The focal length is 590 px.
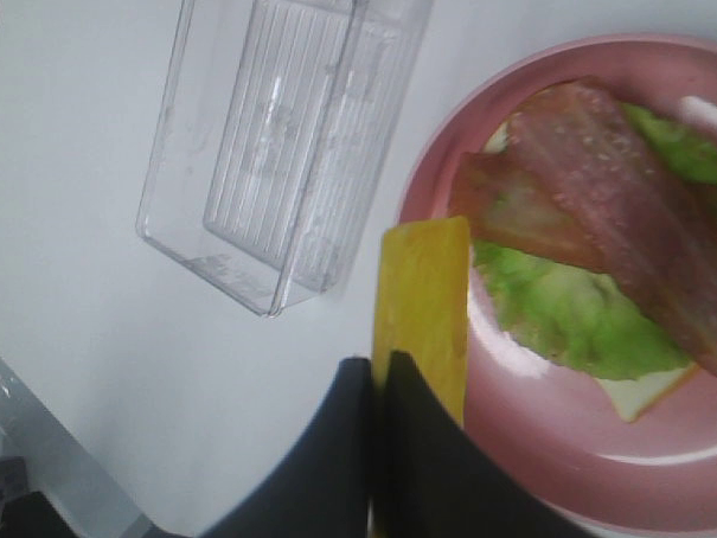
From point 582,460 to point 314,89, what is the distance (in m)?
0.257

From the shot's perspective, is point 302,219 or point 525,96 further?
point 302,219

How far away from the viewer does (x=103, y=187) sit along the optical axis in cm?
50.7

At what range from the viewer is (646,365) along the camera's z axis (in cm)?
24.9

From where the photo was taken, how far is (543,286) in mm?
271

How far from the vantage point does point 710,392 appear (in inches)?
10.06

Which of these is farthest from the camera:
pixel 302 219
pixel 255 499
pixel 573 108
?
pixel 302 219

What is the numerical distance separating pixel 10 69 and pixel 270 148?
0.359 m

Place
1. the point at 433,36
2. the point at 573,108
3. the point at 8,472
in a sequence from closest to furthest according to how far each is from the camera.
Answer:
the point at 573,108
the point at 433,36
the point at 8,472

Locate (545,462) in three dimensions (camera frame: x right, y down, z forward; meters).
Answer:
(0.089, 0.092, 0.287)

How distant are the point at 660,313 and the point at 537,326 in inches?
2.08

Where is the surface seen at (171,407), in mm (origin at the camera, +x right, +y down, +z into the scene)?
(-146, 108, 473)

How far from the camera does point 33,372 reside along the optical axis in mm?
595

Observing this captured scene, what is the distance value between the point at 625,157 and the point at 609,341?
7.8cm

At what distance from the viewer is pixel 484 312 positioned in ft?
1.010

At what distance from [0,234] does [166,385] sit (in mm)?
286

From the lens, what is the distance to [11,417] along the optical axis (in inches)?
44.85

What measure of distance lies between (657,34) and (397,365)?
7.82 inches

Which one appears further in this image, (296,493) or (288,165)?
(288,165)

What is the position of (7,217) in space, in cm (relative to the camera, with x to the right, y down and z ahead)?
(-35.3, -5.2, 60.5)

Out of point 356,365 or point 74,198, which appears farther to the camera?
point 74,198

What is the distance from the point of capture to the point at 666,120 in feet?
0.760

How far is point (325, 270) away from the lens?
374 mm
